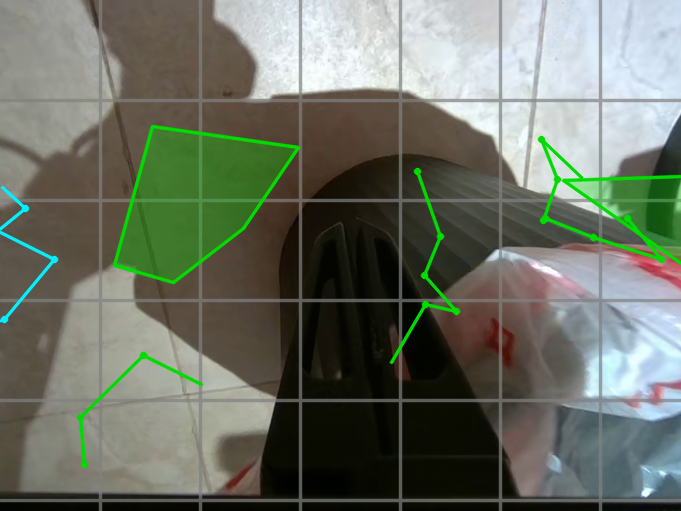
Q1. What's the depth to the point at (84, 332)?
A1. 0.367 metres

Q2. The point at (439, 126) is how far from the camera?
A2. 0.358 metres

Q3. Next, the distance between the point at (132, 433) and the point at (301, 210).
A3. 0.262 metres

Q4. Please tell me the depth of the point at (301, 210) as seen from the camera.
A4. 0.363 metres

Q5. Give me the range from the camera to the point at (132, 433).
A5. 0.415 metres

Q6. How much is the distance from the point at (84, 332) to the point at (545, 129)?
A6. 0.405 metres

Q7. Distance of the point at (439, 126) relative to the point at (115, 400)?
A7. 0.358 metres

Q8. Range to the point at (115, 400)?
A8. 0.398 metres

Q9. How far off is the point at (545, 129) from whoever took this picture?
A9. 0.374 metres

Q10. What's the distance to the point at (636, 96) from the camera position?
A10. 0.378 metres

